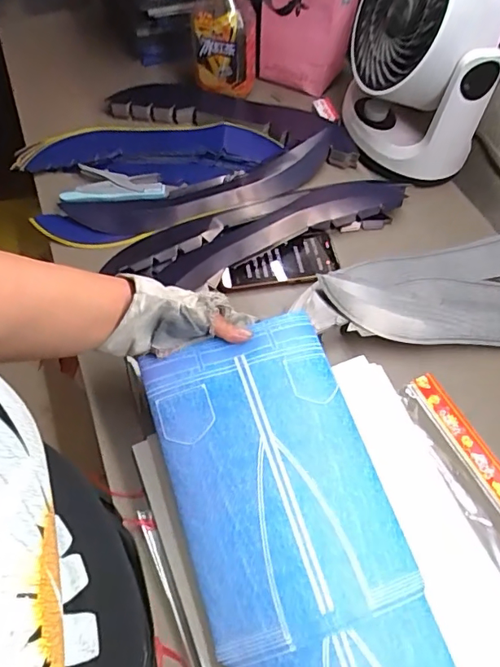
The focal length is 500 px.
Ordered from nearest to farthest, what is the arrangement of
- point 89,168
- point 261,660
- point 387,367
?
point 261,660 → point 387,367 → point 89,168

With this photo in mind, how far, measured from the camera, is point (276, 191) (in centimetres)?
75.8

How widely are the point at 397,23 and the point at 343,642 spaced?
74.8cm

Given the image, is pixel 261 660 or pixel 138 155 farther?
pixel 138 155

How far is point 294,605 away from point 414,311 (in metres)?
0.358

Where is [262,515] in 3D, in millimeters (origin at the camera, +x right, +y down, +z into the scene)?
(11, 161, 450)

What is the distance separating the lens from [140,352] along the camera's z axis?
51.3 cm

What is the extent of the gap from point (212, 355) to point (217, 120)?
464 mm

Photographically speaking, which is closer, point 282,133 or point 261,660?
point 261,660

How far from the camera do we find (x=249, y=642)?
0.416 metres

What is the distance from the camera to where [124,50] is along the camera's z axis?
98.0cm

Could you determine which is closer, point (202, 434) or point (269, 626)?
point (269, 626)

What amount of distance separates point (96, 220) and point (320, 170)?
353 millimetres

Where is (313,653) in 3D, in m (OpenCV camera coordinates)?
(0.050, 0.253, 0.404)

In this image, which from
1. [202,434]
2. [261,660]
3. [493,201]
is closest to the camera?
[261,660]

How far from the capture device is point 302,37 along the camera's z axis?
776mm

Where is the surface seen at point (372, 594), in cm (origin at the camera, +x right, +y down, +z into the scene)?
(10.4, 22.1, 43.2)

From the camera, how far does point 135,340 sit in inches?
19.69

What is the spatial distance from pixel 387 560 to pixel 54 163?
71.6 cm

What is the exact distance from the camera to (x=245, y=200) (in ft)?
2.461

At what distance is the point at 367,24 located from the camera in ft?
2.466

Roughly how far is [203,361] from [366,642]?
0.936ft

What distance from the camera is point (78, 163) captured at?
0.777 meters
